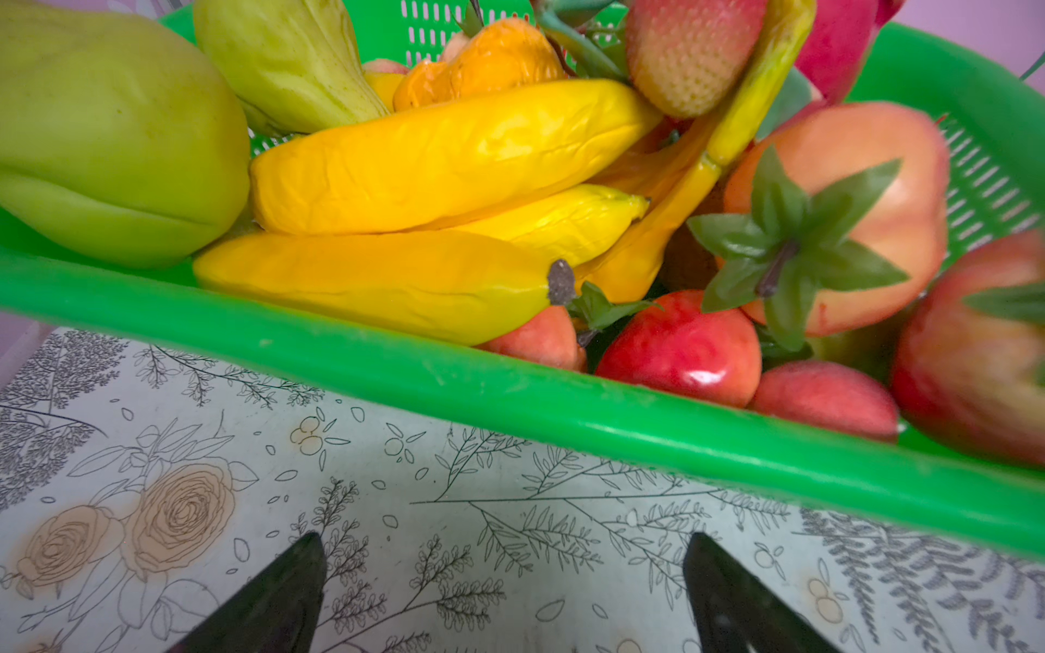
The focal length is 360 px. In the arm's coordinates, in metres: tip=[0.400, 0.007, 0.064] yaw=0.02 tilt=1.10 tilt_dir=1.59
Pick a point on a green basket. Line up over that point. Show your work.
Green basket: pixel (912, 484)
Where the gripper would land: (504, 579)
Error right in the image ≈ 0.072 m
Error up in the image ≈ 0.004 m
Image right, in the arm's axes = (cos(yaw), sin(yaw)) = (cos(0.02), sin(0.02)) = (1.000, 0.020)
Image up, in the arm's axes = (-sin(yaw), cos(yaw)) = (-0.020, 1.000)
Move = error right × image right + error up × image up = 0.072 × (1.000, 0.020) + 0.004 × (-0.020, 1.000) = (0.072, 0.005) m
Goal = tip + move = (0.400, 0.007) + (0.072, 0.005) = (0.472, 0.012) m
Length of the move = √(0.072² + 0.005²) = 0.072 m
Already lined up (within 0.02 m)? 0.072 ≥ 0.02, so no
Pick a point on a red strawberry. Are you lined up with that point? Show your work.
Red strawberry: pixel (691, 42)
Where the gripper would land: (504, 579)
Error right in the image ≈ 0.051 m
Error up in the image ≈ 0.104 m
Image right, in the arm's axes = (cos(yaw), sin(yaw)) = (cos(0.02), sin(0.02)) = (1.000, 0.020)
Image up, in the arm's axes = (-sin(yaw), cos(yaw)) = (-0.020, 1.000)
Move = error right × image right + error up × image up = 0.051 × (1.000, 0.020) + 0.104 × (-0.020, 1.000) = (0.049, 0.105) m
Goal = tip + move = (0.400, 0.007) + (0.049, 0.105) = (0.449, 0.112) m
Length of the move = √(0.049² + 0.105²) = 0.116 m
Lined up (within 0.02 m)? 0.116 ≥ 0.02, so no
